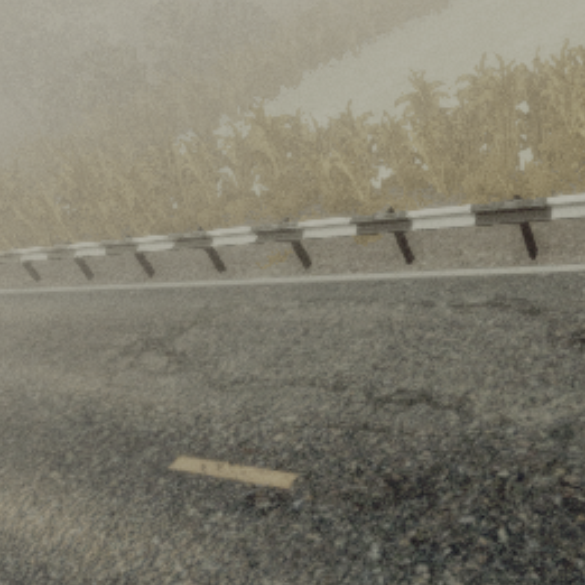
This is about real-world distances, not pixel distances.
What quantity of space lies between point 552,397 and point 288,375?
135 inches

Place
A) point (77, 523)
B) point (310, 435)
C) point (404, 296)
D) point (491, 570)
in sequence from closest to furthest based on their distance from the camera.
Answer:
point (491, 570)
point (310, 435)
point (77, 523)
point (404, 296)

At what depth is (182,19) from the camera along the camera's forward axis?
31.4 meters

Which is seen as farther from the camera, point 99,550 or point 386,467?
point 99,550

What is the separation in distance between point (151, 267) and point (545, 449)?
395 inches

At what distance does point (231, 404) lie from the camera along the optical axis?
8698mm

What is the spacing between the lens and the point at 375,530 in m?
5.94

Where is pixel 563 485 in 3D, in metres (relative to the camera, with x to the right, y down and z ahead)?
(2.14, 1.53, 5.32)

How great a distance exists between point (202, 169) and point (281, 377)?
872cm

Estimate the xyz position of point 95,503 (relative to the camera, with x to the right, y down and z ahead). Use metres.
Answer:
(-1.99, 2.26, 8.30)

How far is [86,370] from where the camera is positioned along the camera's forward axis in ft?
37.4

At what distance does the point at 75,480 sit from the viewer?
8877 mm

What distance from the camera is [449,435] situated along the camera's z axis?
21.1 feet

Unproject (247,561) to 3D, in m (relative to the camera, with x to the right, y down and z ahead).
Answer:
(-0.33, 2.32, 6.40)

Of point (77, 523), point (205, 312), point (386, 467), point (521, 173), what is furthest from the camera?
point (205, 312)

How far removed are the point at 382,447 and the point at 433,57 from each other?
19.3 m

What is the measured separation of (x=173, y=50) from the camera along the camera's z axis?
3174 cm

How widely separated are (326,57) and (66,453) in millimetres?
20124

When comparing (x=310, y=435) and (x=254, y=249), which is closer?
(x=310, y=435)

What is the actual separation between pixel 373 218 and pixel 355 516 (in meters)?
4.65

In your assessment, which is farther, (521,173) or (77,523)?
(521,173)

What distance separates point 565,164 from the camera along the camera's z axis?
1020 cm
